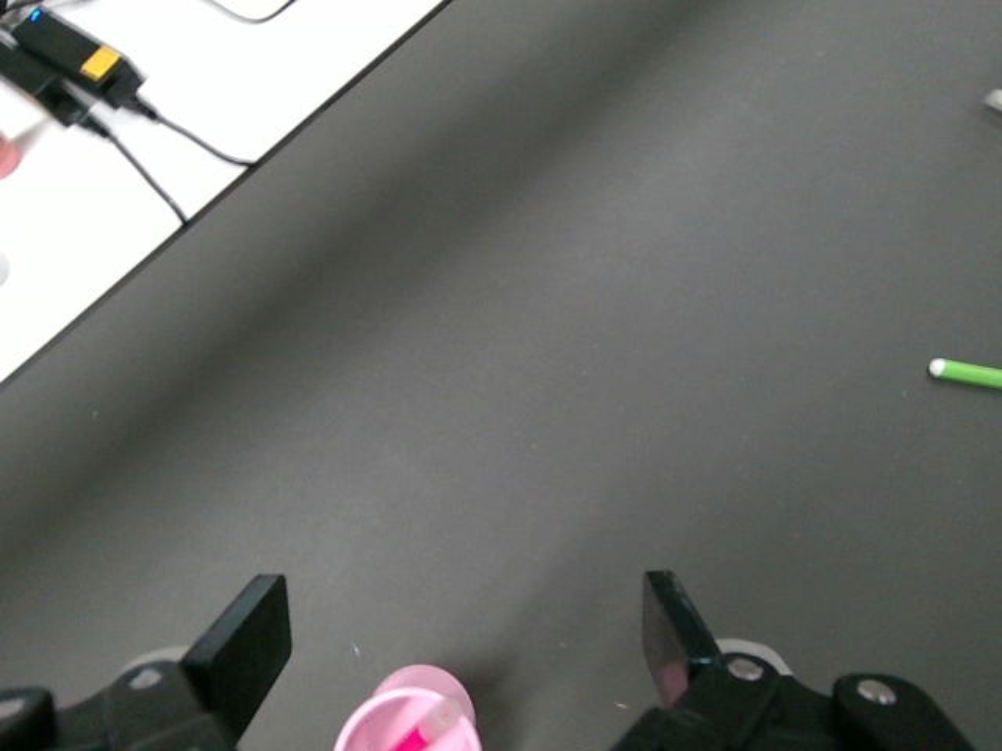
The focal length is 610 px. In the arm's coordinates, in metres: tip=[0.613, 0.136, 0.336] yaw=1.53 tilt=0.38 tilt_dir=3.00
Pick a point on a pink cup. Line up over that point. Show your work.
Pink cup: at (384, 722)
Going straight down, the gripper lands at: (479, 580)
Error right in the image ≈ -0.062 m
Error up in the image ≈ -0.088 m
Image right, in the arm's axes = (cos(yaw), sin(yaw)) = (cos(1.53), sin(1.53)) = (0.041, 0.999)
Image up, in the arm's axes = (-sin(yaw), cos(yaw)) = (-0.999, 0.041)
Move = error right × image right + error up × image up = -0.062 × (0.041, 0.999) + (-0.088) × (-0.999, 0.041) = (0.085, -0.066) m
New position = tip + move = (0.613, 0.136) + (0.085, -0.066) = (0.698, 0.070) m
Distance to move = √(0.085² + (-0.066)²) = 0.108 m
Lined up before the move (within 0.02 m)? 0.108 ≥ 0.02, so no
